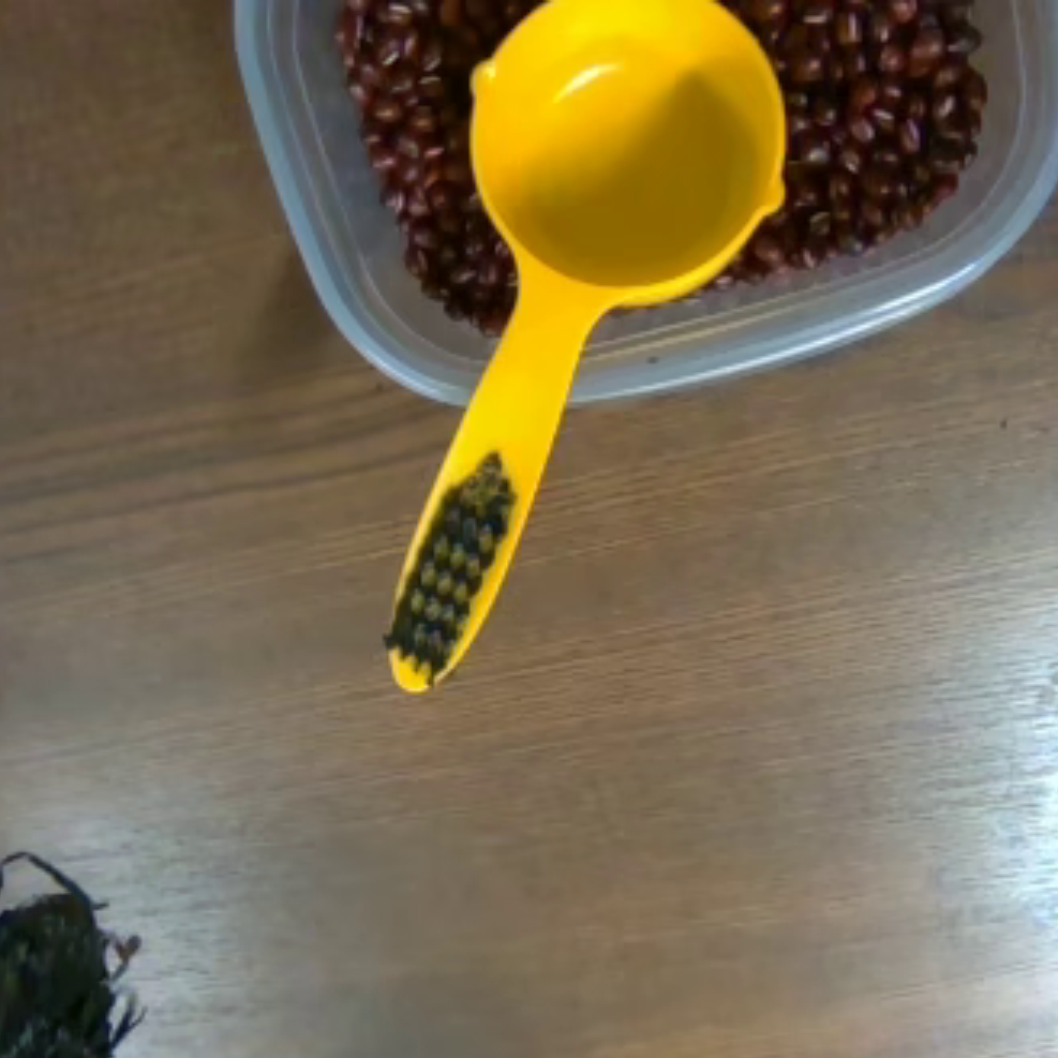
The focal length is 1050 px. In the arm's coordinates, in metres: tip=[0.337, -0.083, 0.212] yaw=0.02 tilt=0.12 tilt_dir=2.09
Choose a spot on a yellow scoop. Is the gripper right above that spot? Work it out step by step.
Yellow scoop: at (628, 91)
Going straight down, the gripper lands at: (664, 458)
Error right in the image ≈ -0.008 m
Error up in the image ≈ 0.091 m
Image right, in the arm's axes = (cos(yaw), sin(yaw)) = (cos(0.02), sin(0.02)) = (1.000, 0.020)
Image up, in the arm's axes = (-sin(yaw), cos(yaw)) = (-0.020, 1.000)
Move = error right × image right + error up × image up = -0.008 × (1.000, 0.020) + 0.091 × (-0.020, 1.000) = (-0.010, 0.091) m
Goal = tip + move = (0.337, -0.083) + (-0.010, 0.091) = (0.327, 0.008) m
Length of the move = √((-0.010)² + 0.091²) = 0.092 m
Lined up (within 0.02 m)? 0.092 ≥ 0.02, so no
